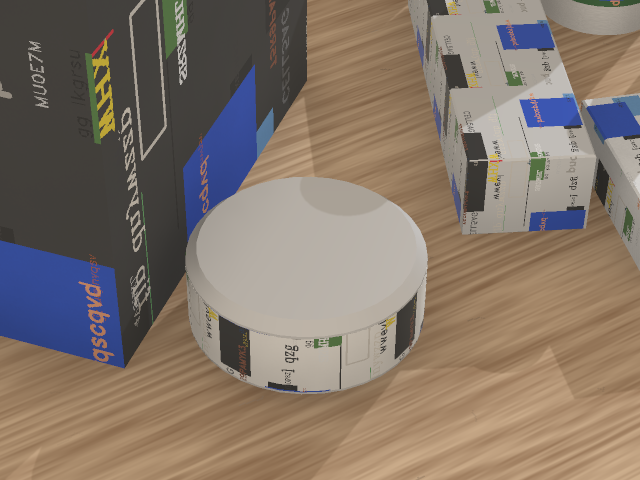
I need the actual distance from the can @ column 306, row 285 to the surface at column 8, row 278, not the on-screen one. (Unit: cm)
about 10.3 centimeters
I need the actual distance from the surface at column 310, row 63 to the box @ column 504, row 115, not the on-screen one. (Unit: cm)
about 12.2 centimeters
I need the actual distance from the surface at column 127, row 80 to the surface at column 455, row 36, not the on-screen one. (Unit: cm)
about 19.5 centimeters
